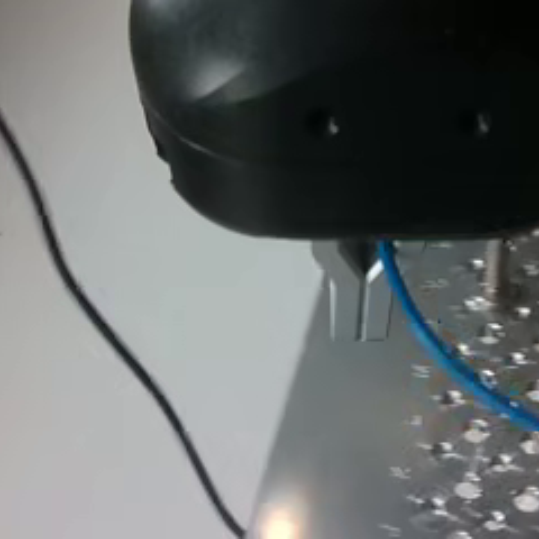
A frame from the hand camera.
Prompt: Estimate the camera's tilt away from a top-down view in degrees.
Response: 36

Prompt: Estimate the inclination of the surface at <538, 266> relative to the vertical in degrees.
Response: 89

